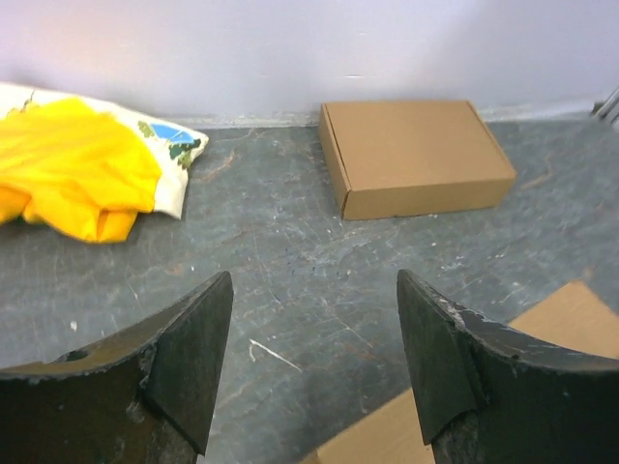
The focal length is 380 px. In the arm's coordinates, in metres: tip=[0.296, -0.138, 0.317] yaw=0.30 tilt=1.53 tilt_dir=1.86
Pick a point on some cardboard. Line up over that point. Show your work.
Cardboard: at (573, 319)
Spot straight below the gripper: (279, 425)
Gap right in the image: about 0.216 m
Gap up in the image: about 0.043 m
Image right, in the arm's axes = (cos(yaw), sin(yaw)) = (cos(0.30), sin(0.30)) = (0.955, 0.296)
Image up, in the arm's axes = (-sin(yaw), cos(yaw)) = (-0.296, 0.955)
Move = gap right * image right + gap up * image up = 0.216 * (0.955, 0.296) + 0.043 * (-0.296, 0.955) = (0.194, 0.105) m
Target = tip + move = (0.296, -0.138) + (0.194, 0.105) = (0.490, -0.033) m
Length of the move = sqrt(0.194^2 + 0.105^2) = 0.221 m
Lined up already (within 0.02 m)? 0.221 >= 0.02, so no
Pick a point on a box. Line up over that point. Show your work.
Box: at (402, 159)
Spot straight below the gripper: (279, 425)
Gap right in the image: about 0.159 m
Gap up in the image: about 0.336 m
Image right, in the arm's axes = (cos(yaw), sin(yaw)) = (cos(0.30), sin(0.30)) = (0.955, 0.296)
Image up, in the arm's axes = (-sin(yaw), cos(yaw)) = (-0.296, 0.955)
Move = gap right * image right + gap up * image up = 0.159 * (0.955, 0.296) + 0.336 * (-0.296, 0.955) = (0.052, 0.368) m
Target = tip + move = (0.296, -0.138) + (0.052, 0.368) = (0.348, 0.230) m
Length of the move = sqrt(0.052^2 + 0.368^2) = 0.372 m
Lined up already (within 0.02 m)? 0.372 >= 0.02, so no
